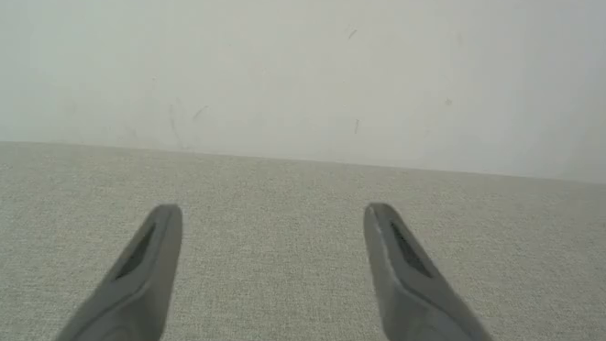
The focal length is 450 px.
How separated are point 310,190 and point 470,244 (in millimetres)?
144

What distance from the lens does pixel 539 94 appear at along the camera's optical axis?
2.136 ft

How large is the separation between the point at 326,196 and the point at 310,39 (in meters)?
0.259

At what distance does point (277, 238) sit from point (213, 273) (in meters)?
0.061

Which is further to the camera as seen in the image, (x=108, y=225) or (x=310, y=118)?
(x=310, y=118)

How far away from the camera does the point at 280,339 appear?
0.262 meters

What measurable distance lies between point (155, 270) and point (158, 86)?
1.836 feet

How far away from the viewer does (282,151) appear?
0.664 m

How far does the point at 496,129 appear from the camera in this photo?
674 mm

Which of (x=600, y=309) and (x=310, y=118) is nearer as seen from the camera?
(x=600, y=309)

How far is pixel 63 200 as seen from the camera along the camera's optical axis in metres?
0.376

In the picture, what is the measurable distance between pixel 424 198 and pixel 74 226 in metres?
0.301

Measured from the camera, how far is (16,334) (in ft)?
0.816

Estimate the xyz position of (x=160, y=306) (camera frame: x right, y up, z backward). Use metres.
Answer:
(-0.026, -0.025, -0.083)

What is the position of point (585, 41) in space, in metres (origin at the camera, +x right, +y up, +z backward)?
(0.386, 0.177, -0.615)

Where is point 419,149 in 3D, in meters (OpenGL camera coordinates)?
(0.173, 0.031, -0.681)

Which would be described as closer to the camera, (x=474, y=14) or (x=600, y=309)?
(x=600, y=309)

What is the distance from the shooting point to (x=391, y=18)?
0.579m

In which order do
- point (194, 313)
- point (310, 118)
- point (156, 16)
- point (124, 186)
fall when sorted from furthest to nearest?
point (310, 118) → point (156, 16) → point (124, 186) → point (194, 313)

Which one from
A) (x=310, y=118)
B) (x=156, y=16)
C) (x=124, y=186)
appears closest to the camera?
(x=124, y=186)

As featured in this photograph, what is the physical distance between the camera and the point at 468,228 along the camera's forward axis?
384 mm

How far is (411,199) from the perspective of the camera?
42.6 centimetres

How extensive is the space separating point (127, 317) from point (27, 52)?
0.611 metres
